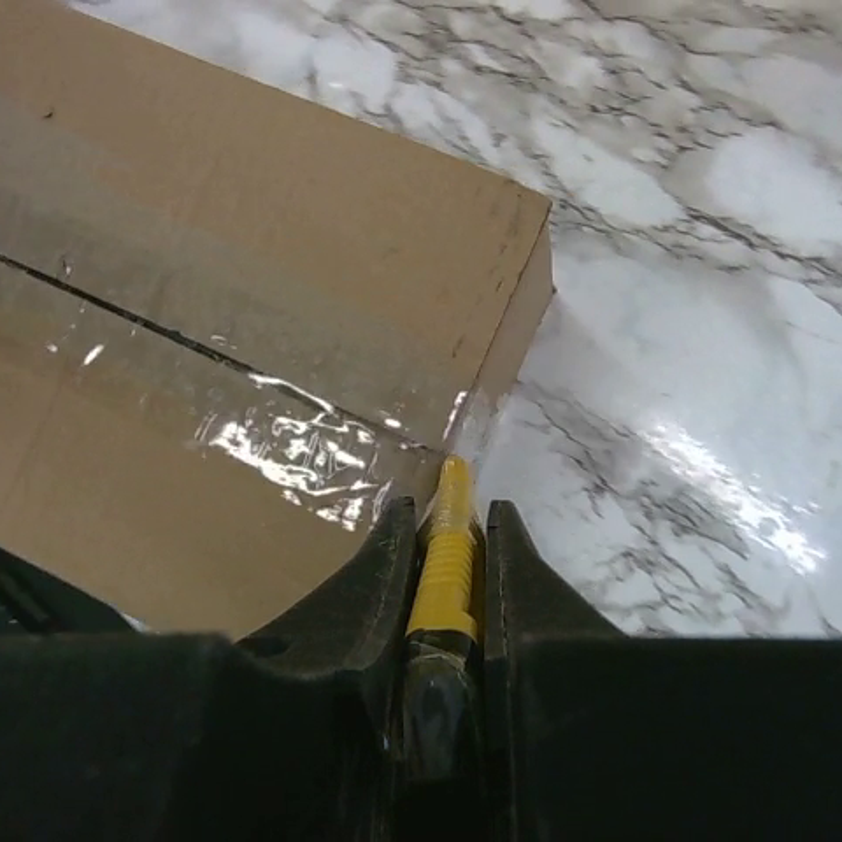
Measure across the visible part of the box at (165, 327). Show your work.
Physical span ≈ 16.0 cm
Edge pixels: (68, 580), (260, 84)
Apparent span = √((260 − 68)² + (580 − 84)²) = 532 px
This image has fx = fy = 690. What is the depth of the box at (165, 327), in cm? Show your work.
Depth = focal length × physical span ÷ apparent span = 690 × 16.0 ÷ 532 = 20.8 cm
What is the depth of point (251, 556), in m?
0.200
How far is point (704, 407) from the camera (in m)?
0.290
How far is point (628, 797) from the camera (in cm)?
3.0
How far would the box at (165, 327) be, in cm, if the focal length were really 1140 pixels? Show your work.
Depth = focal length × physical span ÷ apparent span = 1140 × 16.0 ÷ 532 = 34.3 cm
